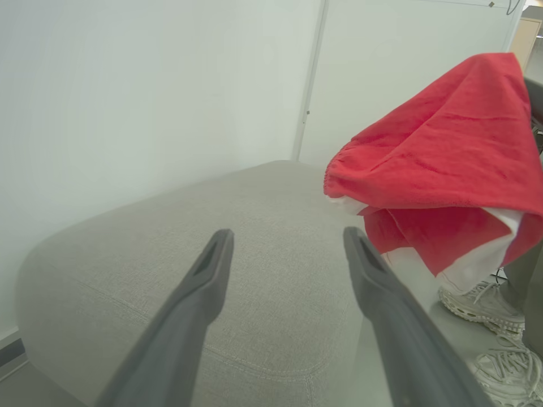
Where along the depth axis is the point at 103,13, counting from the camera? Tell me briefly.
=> I'd say 56.3 cm.
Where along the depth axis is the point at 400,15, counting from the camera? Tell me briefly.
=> I'd say 105.7 cm.
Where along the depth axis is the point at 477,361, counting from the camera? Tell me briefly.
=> I'd say 61.5 cm.
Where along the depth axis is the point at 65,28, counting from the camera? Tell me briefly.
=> I'd say 52.3 cm.
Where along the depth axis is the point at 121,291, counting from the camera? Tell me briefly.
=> I'd say 39.0 cm.
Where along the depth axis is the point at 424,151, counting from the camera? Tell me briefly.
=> I'd say 18.2 cm.
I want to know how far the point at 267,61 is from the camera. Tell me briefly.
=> It's about 102.8 cm away.
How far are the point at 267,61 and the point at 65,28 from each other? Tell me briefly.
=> Straight line: 65.4 cm.
